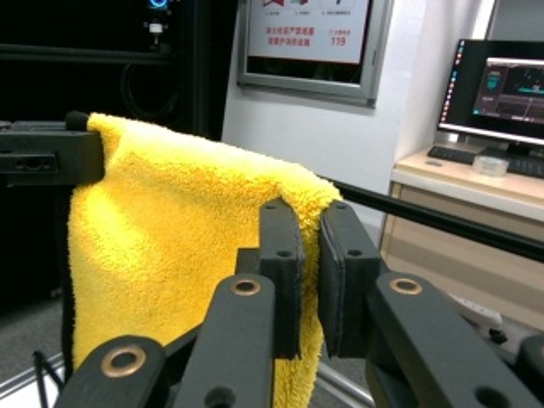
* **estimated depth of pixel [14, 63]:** 41.5 in.
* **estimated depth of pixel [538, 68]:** 51.1 in.
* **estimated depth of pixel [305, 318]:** 3.8 in.
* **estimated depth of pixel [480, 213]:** 45.0 in.
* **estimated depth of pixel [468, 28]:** 59.1 in.
